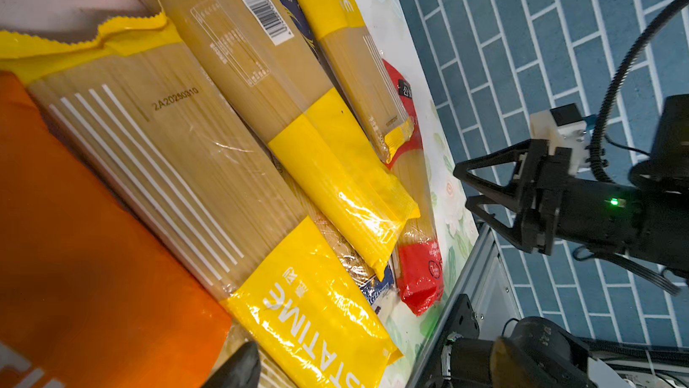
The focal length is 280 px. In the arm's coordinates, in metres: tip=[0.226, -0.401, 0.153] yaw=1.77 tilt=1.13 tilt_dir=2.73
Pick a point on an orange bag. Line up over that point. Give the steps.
Orange bag: pixel (104, 329)
Where the gripper would land: (224, 334)
Gap right in the image: about -0.051 m
Gap up in the image: about 0.005 m
Image right, in the arm's axes = (cos(yaw), sin(yaw)) = (cos(1.77), sin(1.77)) = (-0.198, 0.980)
Image up, in the arm's axes = (-sin(yaw), cos(yaw)) = (-0.980, -0.198)
Move = gap right * image right + gap up * image up = -0.051 * (-0.198, 0.980) + 0.005 * (-0.980, -0.198) = (0.005, -0.051) m
Target = tip + move = (0.226, -0.401) + (0.005, -0.051) = (0.231, -0.452) m
Length of the move = sqrt(0.005^2 + (-0.051)^2) = 0.051 m
Lined up before the move (within 0.02 m)? 0.051 >= 0.02, so no
